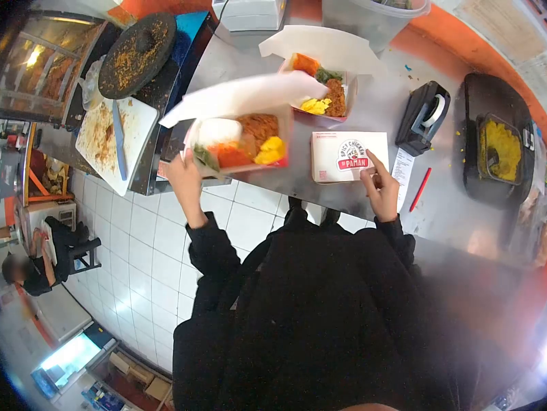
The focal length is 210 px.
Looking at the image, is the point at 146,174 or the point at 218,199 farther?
the point at 218,199

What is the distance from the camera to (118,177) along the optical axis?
1.846ft

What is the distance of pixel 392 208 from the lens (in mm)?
338

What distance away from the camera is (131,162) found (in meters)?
0.553

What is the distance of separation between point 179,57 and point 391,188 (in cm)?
69.8

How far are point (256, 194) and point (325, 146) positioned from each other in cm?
99.8

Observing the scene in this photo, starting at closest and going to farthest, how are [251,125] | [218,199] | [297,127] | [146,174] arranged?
[251,125] < [297,127] < [146,174] < [218,199]

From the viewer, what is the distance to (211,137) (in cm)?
38.3

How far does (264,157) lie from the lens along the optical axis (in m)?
0.374

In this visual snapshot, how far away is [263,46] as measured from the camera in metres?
0.368

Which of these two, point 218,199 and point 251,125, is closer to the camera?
point 251,125

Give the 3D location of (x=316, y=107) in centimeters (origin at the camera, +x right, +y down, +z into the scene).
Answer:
(10.0, -23.1, 45.2)

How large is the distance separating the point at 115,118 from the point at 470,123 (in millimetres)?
1196

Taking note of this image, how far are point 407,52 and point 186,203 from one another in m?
0.927

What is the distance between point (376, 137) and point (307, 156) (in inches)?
7.21

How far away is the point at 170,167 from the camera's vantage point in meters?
0.344

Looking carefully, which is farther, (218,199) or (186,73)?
(218,199)

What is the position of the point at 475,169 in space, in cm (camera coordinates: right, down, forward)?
(62.0, -10.6, 41.6)

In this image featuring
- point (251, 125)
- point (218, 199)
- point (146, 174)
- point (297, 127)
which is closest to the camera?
point (251, 125)

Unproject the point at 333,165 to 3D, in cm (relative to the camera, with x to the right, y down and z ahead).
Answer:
(12.7, -8.6, 43.3)

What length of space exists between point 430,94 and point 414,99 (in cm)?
5.7

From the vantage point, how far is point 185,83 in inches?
20.39

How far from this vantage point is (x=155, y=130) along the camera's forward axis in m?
0.547
